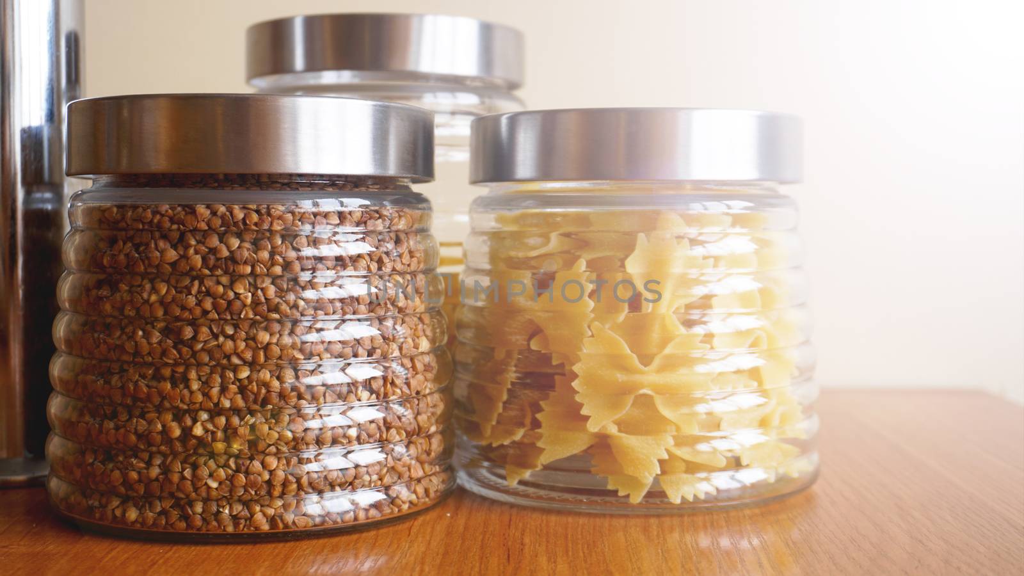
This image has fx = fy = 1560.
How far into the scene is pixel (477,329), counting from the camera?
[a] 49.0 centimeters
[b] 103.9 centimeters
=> a
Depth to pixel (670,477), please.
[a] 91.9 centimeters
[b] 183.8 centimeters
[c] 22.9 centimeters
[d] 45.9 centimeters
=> d
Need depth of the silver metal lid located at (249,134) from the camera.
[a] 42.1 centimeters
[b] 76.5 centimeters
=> a
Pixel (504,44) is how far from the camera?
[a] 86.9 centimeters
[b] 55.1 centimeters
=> b
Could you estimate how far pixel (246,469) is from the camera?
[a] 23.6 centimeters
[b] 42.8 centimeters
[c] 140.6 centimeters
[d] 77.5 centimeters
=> b
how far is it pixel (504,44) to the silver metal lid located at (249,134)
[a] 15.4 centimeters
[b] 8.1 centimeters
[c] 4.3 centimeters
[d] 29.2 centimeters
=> a
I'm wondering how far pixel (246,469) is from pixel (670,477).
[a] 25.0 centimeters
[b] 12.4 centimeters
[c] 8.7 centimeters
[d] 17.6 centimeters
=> b
